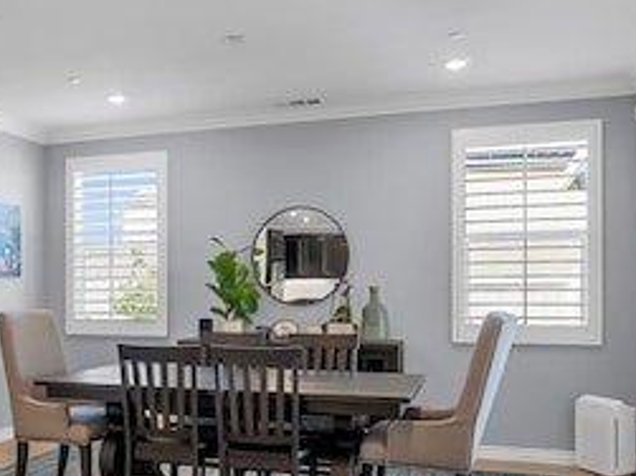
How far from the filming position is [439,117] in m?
6.10

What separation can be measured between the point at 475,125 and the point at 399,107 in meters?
0.56

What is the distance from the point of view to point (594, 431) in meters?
5.48

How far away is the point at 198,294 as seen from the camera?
6.40 meters

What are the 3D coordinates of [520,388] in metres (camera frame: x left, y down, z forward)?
(-1.39, 1.08, 5.83)

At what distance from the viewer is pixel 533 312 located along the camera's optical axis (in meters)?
5.86

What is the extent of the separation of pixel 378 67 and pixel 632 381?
9.02ft

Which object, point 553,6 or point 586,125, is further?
point 586,125

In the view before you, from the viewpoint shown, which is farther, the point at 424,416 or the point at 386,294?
the point at 386,294

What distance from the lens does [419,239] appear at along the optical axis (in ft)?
19.9

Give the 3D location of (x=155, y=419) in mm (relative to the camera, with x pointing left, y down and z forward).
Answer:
(812, 906, 3793)

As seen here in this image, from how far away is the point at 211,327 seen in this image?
5.92 metres

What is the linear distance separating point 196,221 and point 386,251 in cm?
156

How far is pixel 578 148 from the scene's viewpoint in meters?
5.88

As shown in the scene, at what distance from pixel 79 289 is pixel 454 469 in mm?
3907

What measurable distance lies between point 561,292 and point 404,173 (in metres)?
1.39

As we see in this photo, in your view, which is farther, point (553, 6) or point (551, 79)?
point (551, 79)

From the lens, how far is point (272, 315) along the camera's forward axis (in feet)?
20.5

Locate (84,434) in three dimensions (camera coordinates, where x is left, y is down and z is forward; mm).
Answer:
(1300, 1096, 4171)

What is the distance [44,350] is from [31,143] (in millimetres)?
2570

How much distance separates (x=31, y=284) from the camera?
653cm
